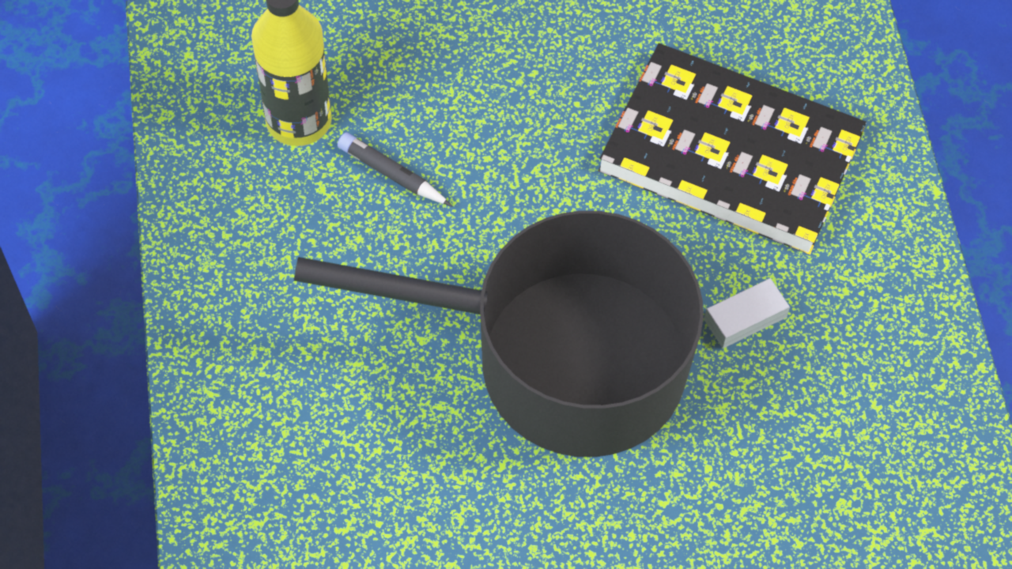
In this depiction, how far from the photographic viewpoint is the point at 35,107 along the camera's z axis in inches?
111.16

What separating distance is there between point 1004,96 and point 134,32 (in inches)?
55.72

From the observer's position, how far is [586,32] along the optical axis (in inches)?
79.21

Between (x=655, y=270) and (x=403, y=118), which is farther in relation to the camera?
(x=403, y=118)

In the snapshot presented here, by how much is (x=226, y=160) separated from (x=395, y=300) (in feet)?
0.763

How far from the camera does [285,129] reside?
191.4 centimetres

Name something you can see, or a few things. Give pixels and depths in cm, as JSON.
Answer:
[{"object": "block", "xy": [746, 313], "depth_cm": 183.3}, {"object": "bottle", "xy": [292, 73], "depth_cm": 182.7}]

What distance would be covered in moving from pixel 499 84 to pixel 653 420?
1.380 feet

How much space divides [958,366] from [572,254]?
0.381 metres

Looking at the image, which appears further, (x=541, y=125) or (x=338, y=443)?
(x=541, y=125)

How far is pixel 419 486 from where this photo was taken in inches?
69.64

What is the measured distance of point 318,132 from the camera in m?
1.932

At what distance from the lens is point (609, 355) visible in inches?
72.10

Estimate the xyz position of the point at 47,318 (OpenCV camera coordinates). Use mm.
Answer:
(-630, 46, 2661)

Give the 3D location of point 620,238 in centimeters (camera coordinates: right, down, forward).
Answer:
(10.6, -4.3, 180.5)

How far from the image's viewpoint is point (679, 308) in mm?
1813

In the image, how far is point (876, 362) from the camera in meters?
1.838

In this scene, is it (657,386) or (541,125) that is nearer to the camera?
(657,386)
